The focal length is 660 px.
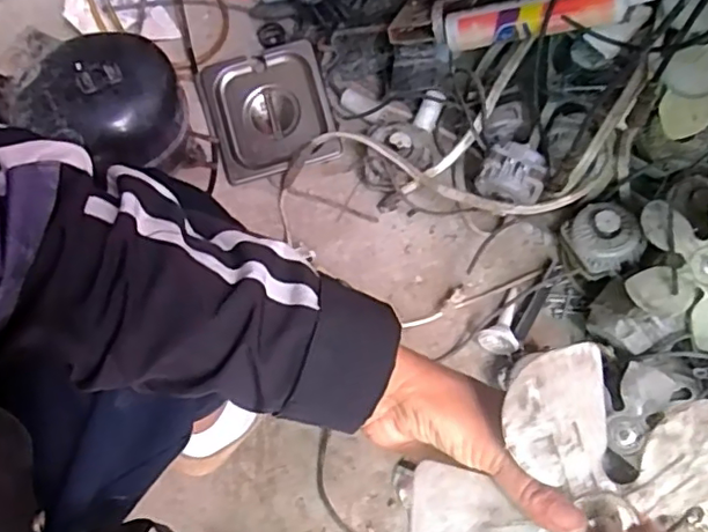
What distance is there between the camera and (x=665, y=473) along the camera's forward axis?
1.080ft

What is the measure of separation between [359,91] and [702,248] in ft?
1.60

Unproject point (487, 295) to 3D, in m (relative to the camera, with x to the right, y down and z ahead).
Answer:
(0.173, 0.039, 0.847)

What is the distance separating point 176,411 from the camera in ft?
1.37

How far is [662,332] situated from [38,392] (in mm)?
648

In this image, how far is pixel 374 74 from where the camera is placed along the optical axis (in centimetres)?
92.9

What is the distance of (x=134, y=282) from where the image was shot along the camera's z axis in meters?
0.32

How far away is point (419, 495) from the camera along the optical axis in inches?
13.18

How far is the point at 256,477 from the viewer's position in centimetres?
77.6

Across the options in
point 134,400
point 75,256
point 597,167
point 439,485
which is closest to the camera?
point 75,256

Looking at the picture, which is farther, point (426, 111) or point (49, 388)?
point (426, 111)

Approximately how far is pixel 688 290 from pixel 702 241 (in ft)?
0.21

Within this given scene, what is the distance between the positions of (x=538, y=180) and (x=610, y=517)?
52.8 cm

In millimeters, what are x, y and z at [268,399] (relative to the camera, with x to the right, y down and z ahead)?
(-45, 70, 343)

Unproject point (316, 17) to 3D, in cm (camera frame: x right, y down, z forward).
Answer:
(-5.0, -33.3, 91.6)

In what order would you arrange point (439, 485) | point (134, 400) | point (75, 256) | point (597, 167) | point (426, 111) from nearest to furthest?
point (75, 256) → point (439, 485) → point (134, 400) → point (597, 167) → point (426, 111)

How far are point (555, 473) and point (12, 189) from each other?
290 millimetres

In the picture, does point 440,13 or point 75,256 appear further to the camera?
point 440,13

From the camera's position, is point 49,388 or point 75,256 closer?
point 75,256

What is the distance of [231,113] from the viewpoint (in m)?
0.90

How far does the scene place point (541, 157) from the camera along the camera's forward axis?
0.80m

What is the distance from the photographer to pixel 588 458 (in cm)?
33.4

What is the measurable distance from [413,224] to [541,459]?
22.56 inches
